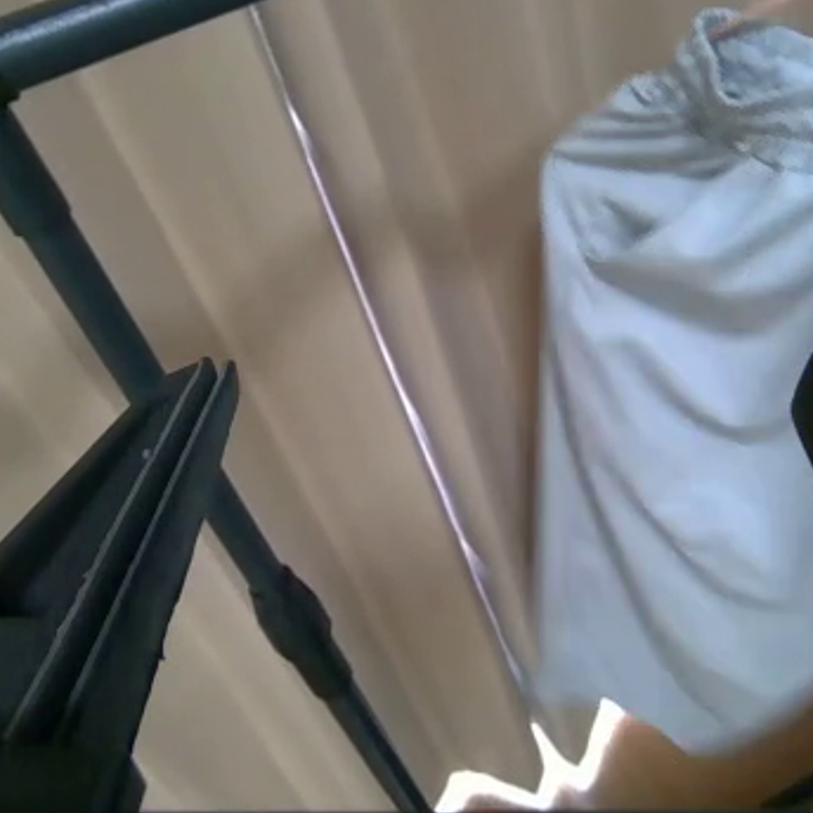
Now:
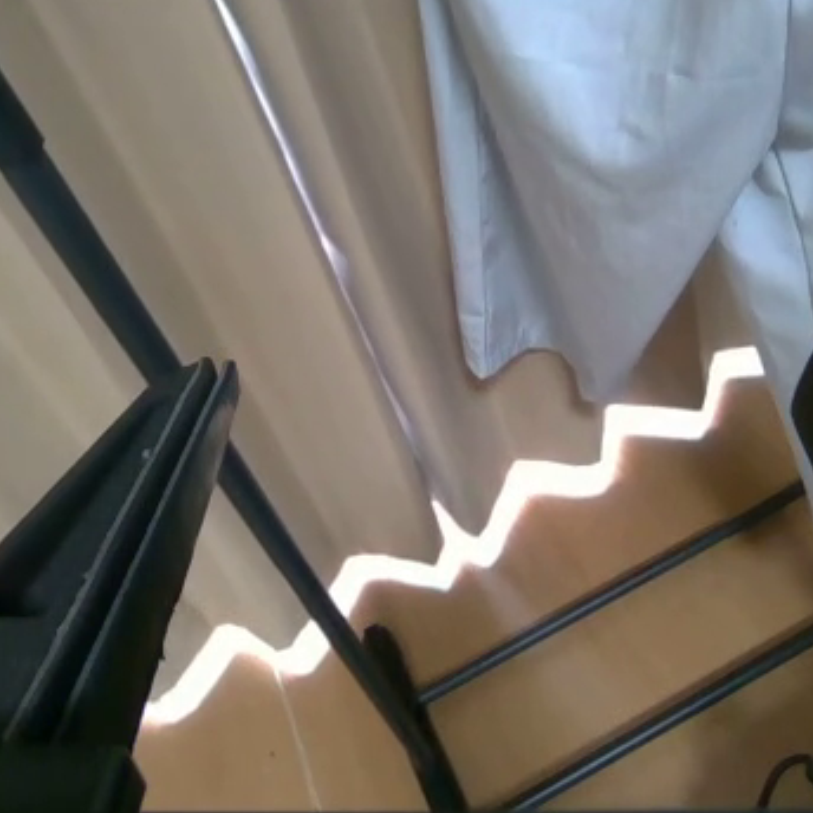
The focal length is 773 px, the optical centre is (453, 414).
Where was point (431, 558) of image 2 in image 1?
[532, 784]
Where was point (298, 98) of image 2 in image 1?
[460, 456]
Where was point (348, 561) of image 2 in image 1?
[453, 777]
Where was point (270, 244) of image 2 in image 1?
[422, 553]
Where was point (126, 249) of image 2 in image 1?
[306, 566]
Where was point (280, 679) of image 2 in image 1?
out of view
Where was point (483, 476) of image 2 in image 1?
[579, 704]
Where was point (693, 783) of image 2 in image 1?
out of view
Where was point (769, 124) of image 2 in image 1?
out of view
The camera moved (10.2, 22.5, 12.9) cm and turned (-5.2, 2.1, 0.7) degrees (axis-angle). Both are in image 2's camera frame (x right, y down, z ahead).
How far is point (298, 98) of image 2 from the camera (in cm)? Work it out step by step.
Match in image 1: (460, 456)
Lens distortion: small
Without the rotation = (460, 456) rotated by (5.2, -2.1, -0.7) degrees = (432, 386)
Shift in y = 386 - 98 = 288 px
Pixels from centre = 386 - 414 = -28 px
Depth = (focal length · move down - pixels from centre · move ahead) / shift = (773 · 22.5 - (-28) · 12.9) / 288 = (17392.5 - (-361.2)) / 288 = 17753.7 / 288 = 61.6 cm
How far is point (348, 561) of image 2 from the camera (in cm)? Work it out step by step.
Match in image 1: (453, 777)
Lens distortion: small
Without the rotation = (453, 777) rotated by (5.2, -2.1, -0.7) degrees = (429, 695)
Shift in y = 695 - 561 = 134 px
Pixels from centre = 695 - 414 = 281 px
Depth = (focal length · move down - pixels from centre · move ahead) / shift = (773 · 22.5 - 281 · 12.9) / 134 = (17392.5 - 3624.9) / 134 = 13767.6 / 134 = 102.7 cm
